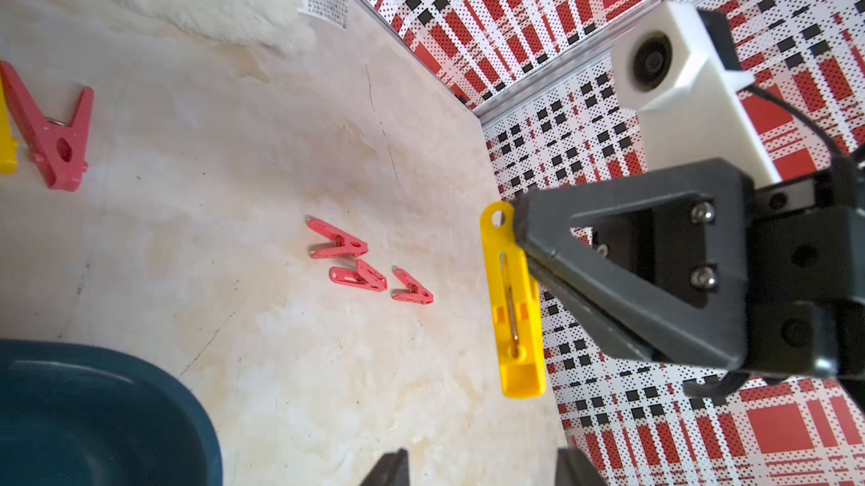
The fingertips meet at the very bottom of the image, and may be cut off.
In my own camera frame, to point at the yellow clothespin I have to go up.
